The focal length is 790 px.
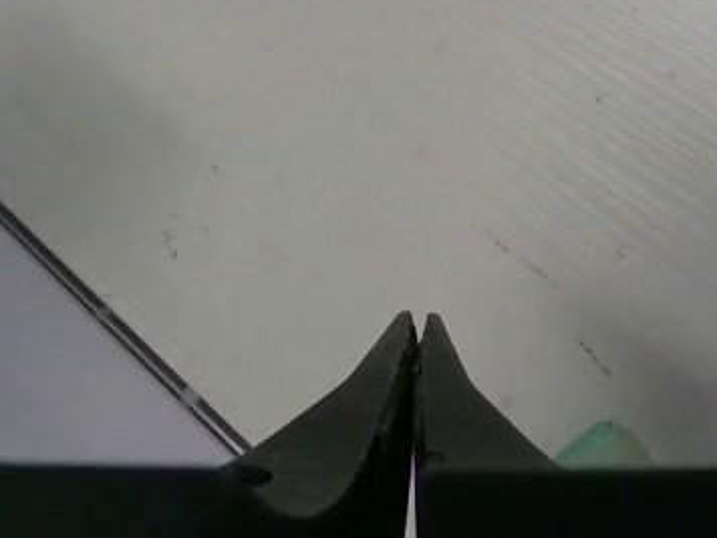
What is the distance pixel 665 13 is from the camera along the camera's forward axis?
0.232 metres

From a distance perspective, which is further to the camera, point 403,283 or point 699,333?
point 403,283

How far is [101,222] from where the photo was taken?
0.392m

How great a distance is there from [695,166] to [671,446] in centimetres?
9.6

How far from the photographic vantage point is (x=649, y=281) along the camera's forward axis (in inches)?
9.98

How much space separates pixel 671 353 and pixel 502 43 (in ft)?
0.392

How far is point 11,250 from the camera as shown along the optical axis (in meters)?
0.432

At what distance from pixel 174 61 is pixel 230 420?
0.532 feet

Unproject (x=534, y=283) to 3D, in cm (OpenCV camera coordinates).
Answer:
(6.3, 0.5, 27.6)

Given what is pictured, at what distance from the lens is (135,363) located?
15.67 inches

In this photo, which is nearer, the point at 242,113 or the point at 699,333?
the point at 699,333

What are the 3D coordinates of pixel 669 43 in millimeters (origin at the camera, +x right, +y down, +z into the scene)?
(97, -70, 233)

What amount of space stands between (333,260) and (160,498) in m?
0.288

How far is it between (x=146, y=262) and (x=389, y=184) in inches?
5.52

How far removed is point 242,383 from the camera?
0.365 m

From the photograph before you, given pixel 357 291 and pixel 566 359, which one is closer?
pixel 566 359

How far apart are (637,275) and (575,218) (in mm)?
28

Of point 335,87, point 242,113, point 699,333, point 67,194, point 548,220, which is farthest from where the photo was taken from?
point 67,194

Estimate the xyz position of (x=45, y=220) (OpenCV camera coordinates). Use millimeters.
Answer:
(-156, -25, 414)

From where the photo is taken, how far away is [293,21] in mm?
308

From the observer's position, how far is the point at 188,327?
376 millimetres

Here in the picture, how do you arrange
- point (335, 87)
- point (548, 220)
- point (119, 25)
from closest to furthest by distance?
point (548, 220) → point (335, 87) → point (119, 25)

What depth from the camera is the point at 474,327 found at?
29.4 centimetres
